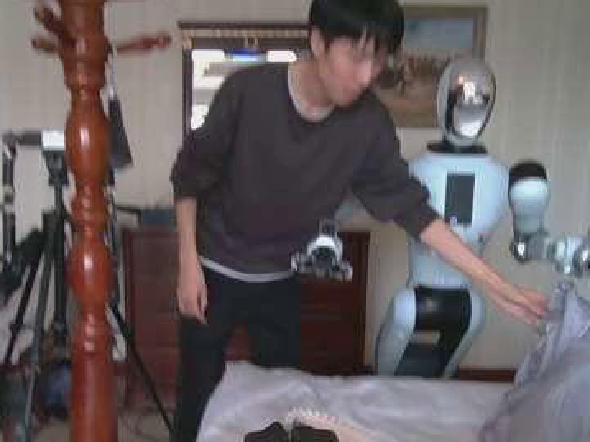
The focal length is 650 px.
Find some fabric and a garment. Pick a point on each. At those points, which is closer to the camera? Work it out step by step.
Fabric: pixel (265, 170), depth ≈ 158.9 cm
Garment: pixel (265, 308), depth ≈ 184.9 cm
Compare the depths: 158.9 < 184.9
Closer to the camera: fabric
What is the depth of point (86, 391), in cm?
122.1
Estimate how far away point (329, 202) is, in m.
1.666
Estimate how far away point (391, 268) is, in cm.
353.3
